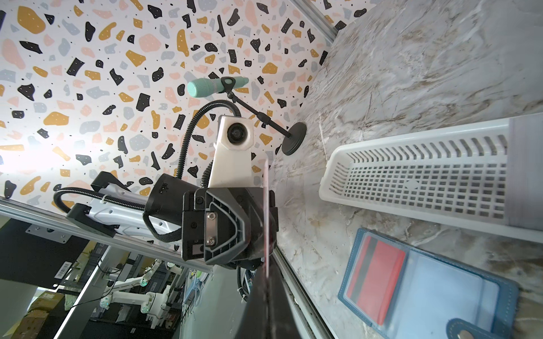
Range to the white slotted basket at (411, 181)? In centimeters, please. Return JSON. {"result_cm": 27}
Could you work out the distance between the white slotted basket at (411, 181) and pixel (426, 103)? In centimeters, please. Return JSON. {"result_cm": 13}
what depth is the open slate-blue card holder at (440, 293) at
In centimeters, please. Return JSON. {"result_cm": 19}
Give me the depth of pixel (426, 103). In centimeters, please. Return JSON. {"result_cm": 30}
Does pixel (191, 252) lie farther from the camera than pixel (70, 241)? Return JSON. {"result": false}
Need depth of pixel (209, 292) from the camera. In centimeters, please. Return JSON. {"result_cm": 69}
From the camera, how far is pixel (66, 60)? In centimeters, please. Return JSON. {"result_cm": 56}
